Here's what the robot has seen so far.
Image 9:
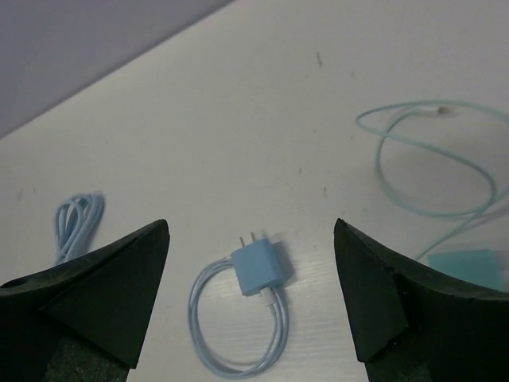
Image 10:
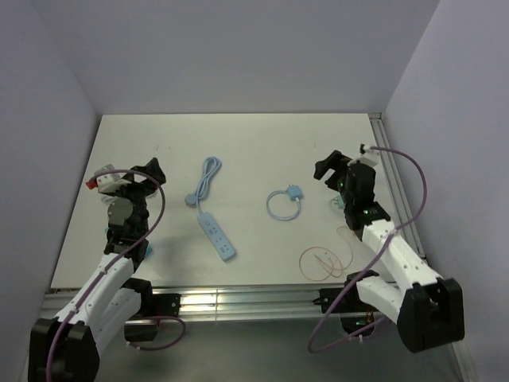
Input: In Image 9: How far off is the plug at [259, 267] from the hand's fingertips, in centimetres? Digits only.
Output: 16.5
